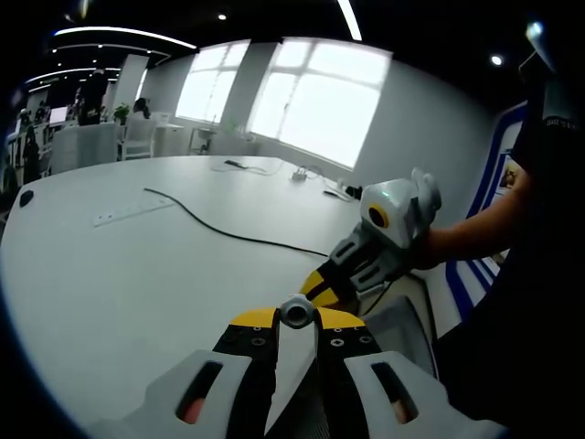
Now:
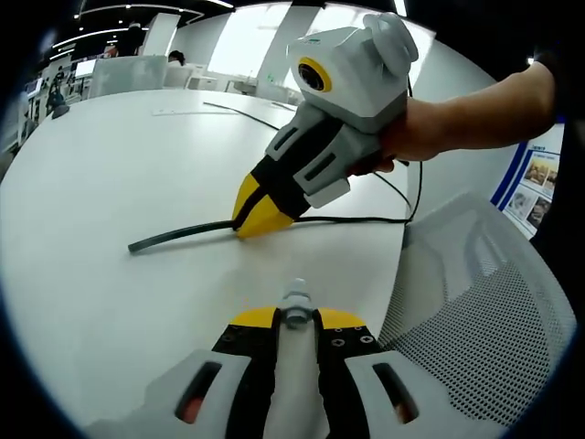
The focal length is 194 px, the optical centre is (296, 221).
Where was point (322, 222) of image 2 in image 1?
hidden
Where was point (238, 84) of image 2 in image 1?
[202, 132]
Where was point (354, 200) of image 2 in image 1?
hidden
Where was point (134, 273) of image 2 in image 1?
out of view
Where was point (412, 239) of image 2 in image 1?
hidden
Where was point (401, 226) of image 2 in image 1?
hidden
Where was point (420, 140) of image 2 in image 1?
moved
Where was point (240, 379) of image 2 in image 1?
on the gripper
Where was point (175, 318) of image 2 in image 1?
out of view
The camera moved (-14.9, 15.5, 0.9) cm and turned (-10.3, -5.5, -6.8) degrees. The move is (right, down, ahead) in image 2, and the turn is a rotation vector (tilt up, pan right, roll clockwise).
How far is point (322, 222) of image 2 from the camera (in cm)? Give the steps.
Match in image 1: hidden, so can't triangulate
Estimated depth ≈ 23.4 cm
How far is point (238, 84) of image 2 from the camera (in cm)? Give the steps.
Match in image 1: (202, 132)
Lens distortion: too large to triangulate
Estimated depth ≈ 260.3 cm
